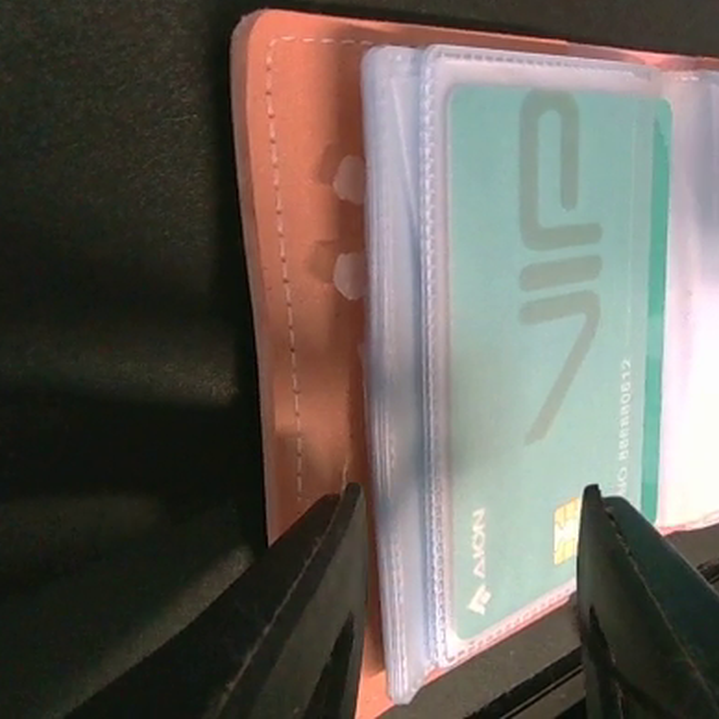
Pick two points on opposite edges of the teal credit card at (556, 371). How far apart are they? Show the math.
True size ≈ 8.4 cm
Edge pixels: (555, 592), (558, 90)
Size in the image = sqrt((558 - 555)^2 + (592 - 90)^2) = 502 px
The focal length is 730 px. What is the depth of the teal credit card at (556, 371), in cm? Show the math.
Depth = focal length * true size / size in the image = 730 * 8.4 / 502 = 12.2 cm
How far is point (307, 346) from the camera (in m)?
0.09
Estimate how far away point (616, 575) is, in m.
0.08
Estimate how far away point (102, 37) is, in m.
0.08
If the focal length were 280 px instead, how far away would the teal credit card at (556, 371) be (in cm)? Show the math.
Depth = focal length * true size / size in the image = 280 * 8.4 / 502 = 4.7 cm
